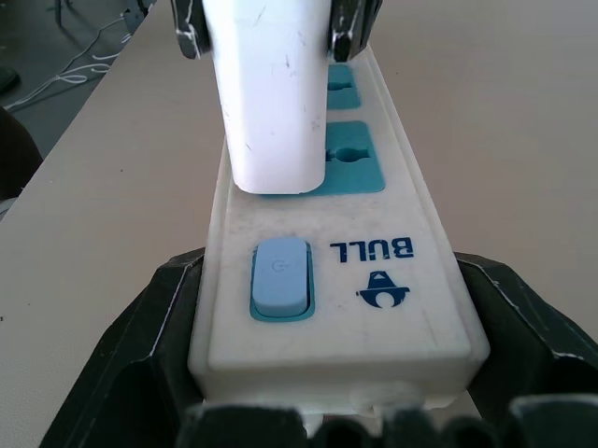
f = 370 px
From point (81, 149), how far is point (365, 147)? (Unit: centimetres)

roughly 14.4 cm

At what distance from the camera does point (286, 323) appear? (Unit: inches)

roughly 2.8 in

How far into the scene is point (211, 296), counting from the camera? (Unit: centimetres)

roughly 7.5 cm

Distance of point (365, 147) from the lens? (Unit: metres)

roughly 0.102 m

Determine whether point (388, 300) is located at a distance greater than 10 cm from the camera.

no

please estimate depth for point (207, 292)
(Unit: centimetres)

roughly 7.6 cm

